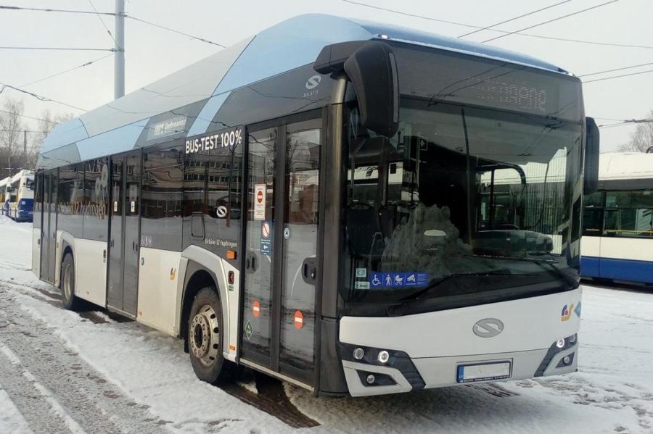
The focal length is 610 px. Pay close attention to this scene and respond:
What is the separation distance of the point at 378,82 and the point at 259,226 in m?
1.90

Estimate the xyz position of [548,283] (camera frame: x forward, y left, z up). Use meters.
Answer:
(5.01, -1.82, -0.55)

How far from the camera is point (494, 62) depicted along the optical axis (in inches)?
195

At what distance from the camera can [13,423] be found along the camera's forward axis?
16.7 ft

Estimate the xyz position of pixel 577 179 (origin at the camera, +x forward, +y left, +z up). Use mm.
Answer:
(5332, -2183, 329)

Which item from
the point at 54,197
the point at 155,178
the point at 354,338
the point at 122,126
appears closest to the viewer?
the point at 354,338

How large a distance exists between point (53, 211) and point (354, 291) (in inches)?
367

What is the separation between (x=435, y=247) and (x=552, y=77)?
6.31ft

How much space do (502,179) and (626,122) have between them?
59.0 ft

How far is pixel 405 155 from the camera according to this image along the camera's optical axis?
14.7 feet

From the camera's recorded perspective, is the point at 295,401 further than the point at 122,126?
No

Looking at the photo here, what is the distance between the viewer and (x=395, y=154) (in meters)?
4.43

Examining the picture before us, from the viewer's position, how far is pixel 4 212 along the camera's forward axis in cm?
5409

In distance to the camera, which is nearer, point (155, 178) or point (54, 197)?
point (155, 178)

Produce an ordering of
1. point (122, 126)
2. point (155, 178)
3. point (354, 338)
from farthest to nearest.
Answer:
point (122, 126)
point (155, 178)
point (354, 338)

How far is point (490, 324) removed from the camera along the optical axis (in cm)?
470

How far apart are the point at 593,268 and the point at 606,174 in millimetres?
2600

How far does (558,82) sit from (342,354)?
297 centimetres

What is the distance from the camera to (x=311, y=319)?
15.3 ft

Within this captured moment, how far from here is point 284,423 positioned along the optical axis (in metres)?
5.11

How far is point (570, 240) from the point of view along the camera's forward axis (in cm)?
524

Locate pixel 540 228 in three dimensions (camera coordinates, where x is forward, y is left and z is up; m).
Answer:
(5.10, -1.78, -0.10)
